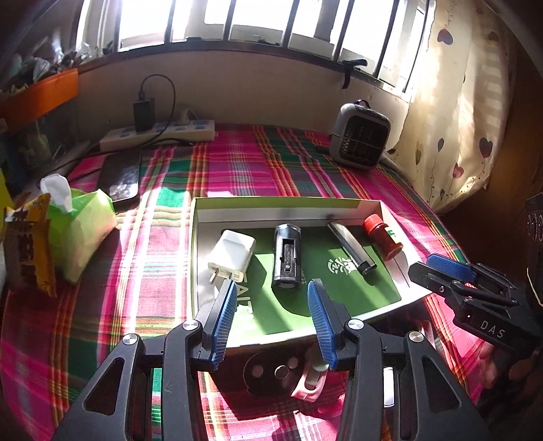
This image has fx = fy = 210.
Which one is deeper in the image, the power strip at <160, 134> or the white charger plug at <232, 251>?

Probably the power strip.

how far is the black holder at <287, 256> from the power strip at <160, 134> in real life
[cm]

Looks like 34.2cm.

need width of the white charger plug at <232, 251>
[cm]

Just about 3.5cm.

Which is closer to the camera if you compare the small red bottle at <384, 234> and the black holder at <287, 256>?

The nearer one is the black holder.

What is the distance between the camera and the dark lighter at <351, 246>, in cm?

22.4cm, roughly.

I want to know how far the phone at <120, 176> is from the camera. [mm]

245mm from the camera.

